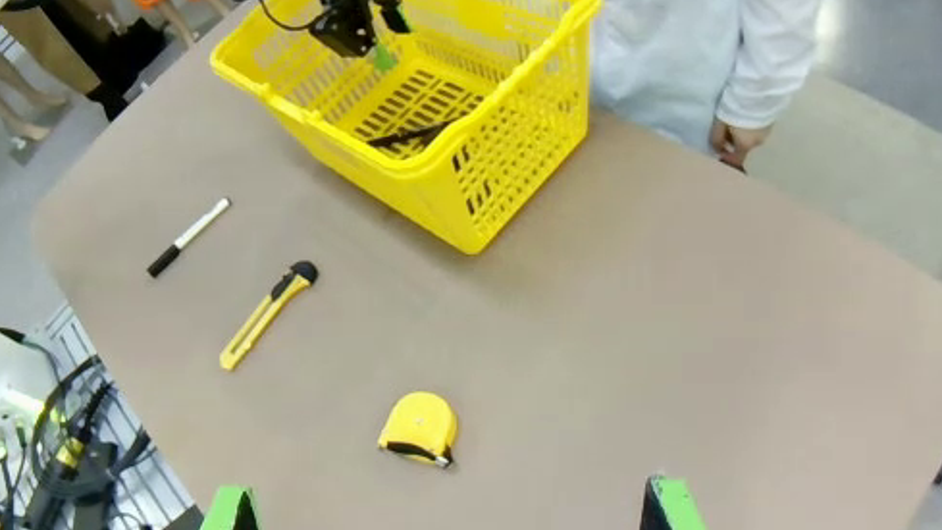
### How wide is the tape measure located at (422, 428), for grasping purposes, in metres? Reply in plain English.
In reality, the tape measure located at (422, 428) is 0.061 m wide.

